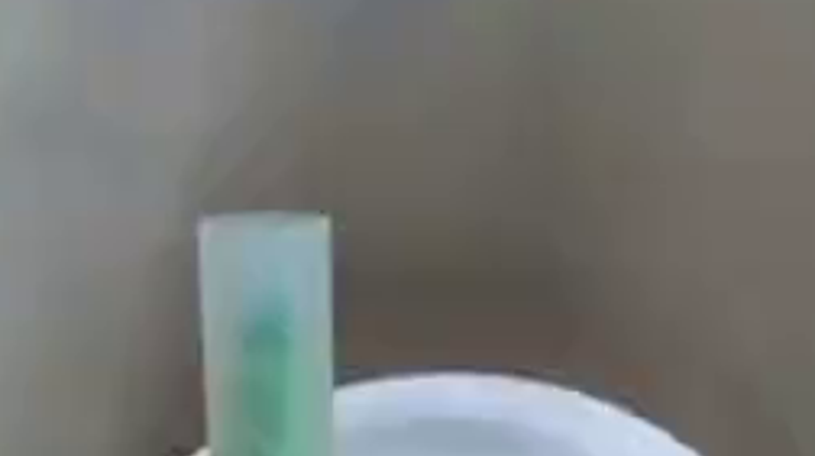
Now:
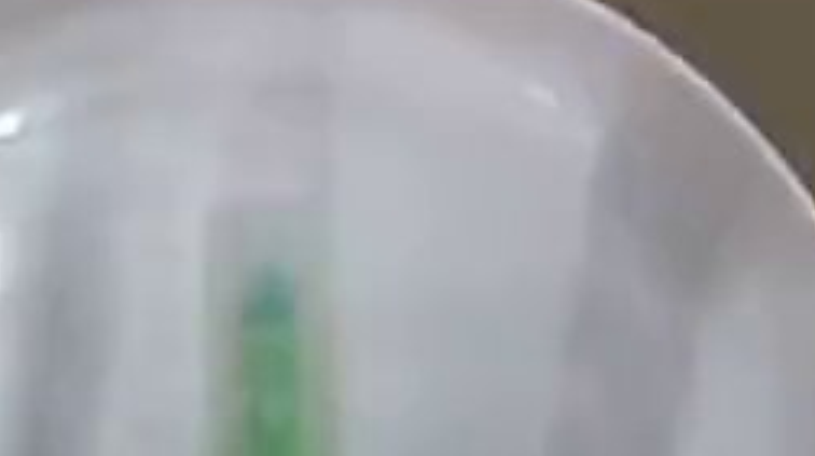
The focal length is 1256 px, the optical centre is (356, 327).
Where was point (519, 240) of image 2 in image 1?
out of view
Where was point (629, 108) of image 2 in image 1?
out of view
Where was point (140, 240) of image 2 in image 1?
out of view
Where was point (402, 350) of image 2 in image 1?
out of view
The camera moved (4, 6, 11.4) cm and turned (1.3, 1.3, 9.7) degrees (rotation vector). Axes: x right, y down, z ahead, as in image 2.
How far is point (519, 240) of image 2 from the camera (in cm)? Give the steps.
Match in image 1: out of view, so can't triangulate
Depth ≈ 17.3 cm
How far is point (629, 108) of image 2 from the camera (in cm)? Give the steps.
Match in image 1: out of view, so can't triangulate
Depth ≈ 16.6 cm
